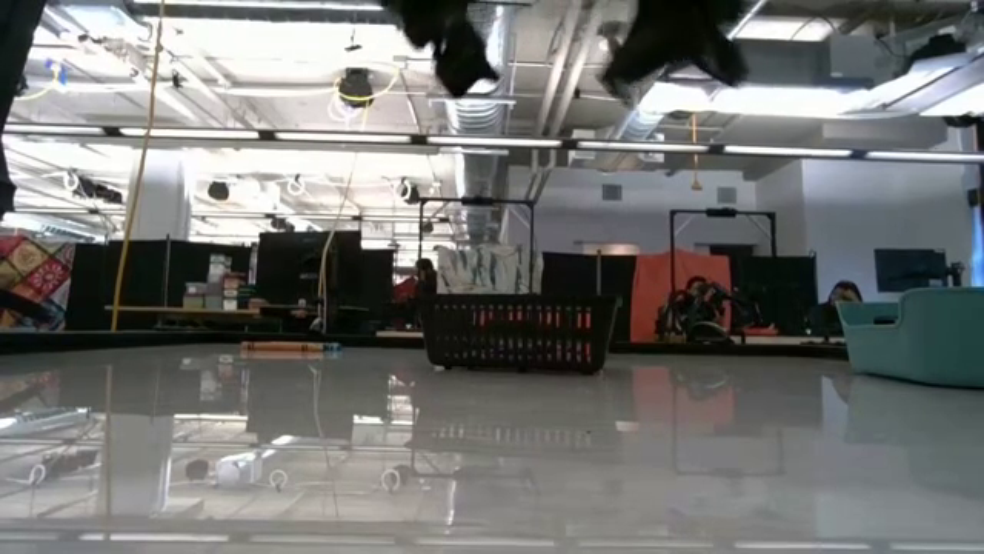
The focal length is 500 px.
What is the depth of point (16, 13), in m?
0.40
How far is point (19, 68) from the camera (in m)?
0.42
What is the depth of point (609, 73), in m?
0.41
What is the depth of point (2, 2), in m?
0.39
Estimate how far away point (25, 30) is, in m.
0.41
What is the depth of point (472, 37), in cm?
43.6
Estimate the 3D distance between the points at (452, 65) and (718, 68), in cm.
24.7
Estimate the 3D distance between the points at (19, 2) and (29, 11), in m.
0.02
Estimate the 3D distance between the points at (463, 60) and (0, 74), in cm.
37.8
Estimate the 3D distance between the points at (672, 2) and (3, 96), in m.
0.53
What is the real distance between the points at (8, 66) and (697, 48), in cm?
54.8
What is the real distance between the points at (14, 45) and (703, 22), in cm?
55.5
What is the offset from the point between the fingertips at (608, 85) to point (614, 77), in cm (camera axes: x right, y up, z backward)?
0.3, 0.3, 0.9
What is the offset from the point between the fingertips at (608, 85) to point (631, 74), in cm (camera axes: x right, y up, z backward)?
1.6, 0.4, 1.1
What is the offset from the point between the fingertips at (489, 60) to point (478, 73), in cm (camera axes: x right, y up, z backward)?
-1.0, -0.1, -2.5
